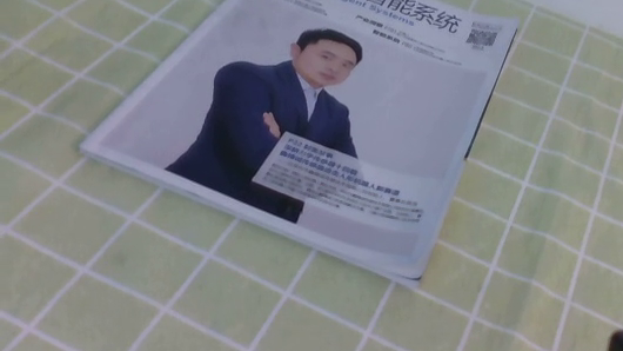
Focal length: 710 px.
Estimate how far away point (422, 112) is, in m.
0.505
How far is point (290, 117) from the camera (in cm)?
47.5
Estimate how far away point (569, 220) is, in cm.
46.7
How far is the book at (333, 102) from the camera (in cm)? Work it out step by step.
Real size ≈ 21.1 cm
Edge pixels: (181, 44), (466, 154)
Apparent size = √((466 - 181)² + (154 - 44)²) = 305 px
Distance from the camera = focal length · real size / apparent size = 710 · 21.1 / 305 = 49.1 cm
